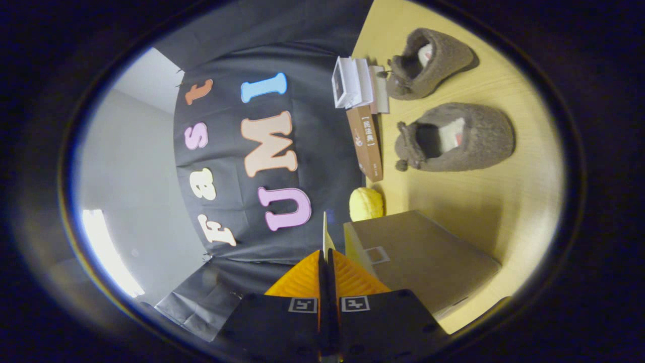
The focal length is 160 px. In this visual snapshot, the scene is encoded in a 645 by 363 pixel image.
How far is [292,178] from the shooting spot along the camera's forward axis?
0.901m

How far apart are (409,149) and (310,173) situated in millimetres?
719

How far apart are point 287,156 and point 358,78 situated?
0.604 metres

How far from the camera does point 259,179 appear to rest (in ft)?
2.928

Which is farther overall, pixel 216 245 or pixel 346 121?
pixel 216 245

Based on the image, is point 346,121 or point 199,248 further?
point 199,248

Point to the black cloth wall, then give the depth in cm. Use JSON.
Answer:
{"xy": [302, 91], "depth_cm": 73.6}

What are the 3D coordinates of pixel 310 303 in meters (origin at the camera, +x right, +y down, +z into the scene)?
(-0.008, 0.063, 0.060)

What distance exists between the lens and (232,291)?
0.675m

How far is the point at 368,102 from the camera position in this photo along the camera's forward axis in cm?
39.8

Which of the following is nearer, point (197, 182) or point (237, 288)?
point (237, 288)

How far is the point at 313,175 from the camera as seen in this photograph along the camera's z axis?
35.40 inches

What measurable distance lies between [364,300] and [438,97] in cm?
31.1

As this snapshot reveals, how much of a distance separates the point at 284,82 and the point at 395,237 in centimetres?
95.7

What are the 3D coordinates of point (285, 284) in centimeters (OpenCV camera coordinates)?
(-2.5, 7.0, 8.5)

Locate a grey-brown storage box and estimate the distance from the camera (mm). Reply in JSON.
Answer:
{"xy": [429, 257], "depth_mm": 160}

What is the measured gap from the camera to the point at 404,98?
235mm

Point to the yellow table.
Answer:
(524, 201)

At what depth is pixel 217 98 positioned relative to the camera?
70.7 cm

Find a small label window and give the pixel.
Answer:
(377,254)

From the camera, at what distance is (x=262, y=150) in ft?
2.759

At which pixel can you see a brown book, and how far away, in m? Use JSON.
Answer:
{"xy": [365, 143], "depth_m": 0.482}
